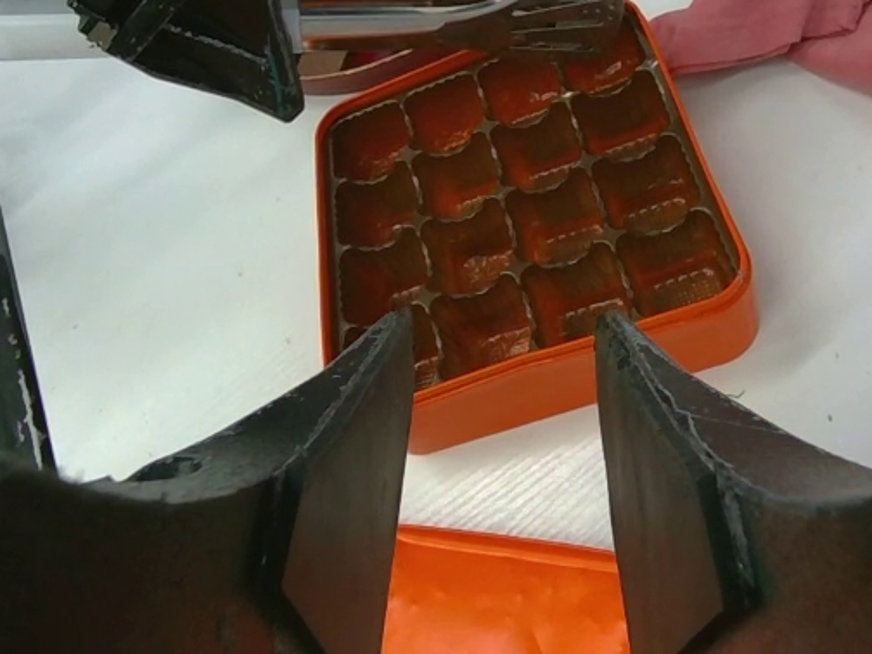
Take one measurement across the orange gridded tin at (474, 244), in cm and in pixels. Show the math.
Physical span ~ 18.1 cm
Edge pixels: (322, 291), (708, 172)
Apparent span = sqrt((708 - 322)**2 + (291 - 172)**2) = 404 px
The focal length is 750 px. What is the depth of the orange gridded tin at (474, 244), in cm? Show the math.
Depth = focal length * physical span / apparent span = 750 * 18.1 / 404 = 33.6 cm
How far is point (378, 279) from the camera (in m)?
0.364
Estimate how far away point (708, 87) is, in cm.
40.3
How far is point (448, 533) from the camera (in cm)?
31.9
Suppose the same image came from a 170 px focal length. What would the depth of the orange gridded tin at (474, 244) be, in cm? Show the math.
Depth = focal length * physical span / apparent span = 170 * 18.1 / 404 = 7.6 cm
